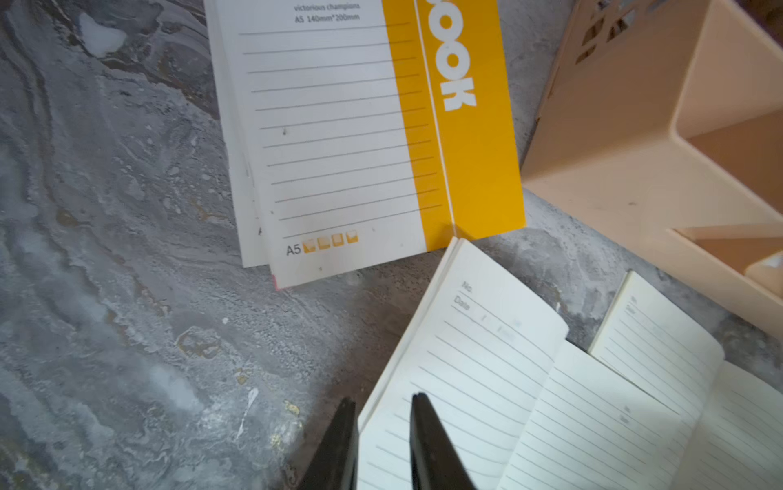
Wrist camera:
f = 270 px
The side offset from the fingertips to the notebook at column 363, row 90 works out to 0.5 in to the left.
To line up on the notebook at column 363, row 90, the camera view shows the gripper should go up.
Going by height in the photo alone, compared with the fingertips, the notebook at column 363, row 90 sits higher.
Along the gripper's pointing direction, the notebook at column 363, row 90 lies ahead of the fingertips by 4.6 in.
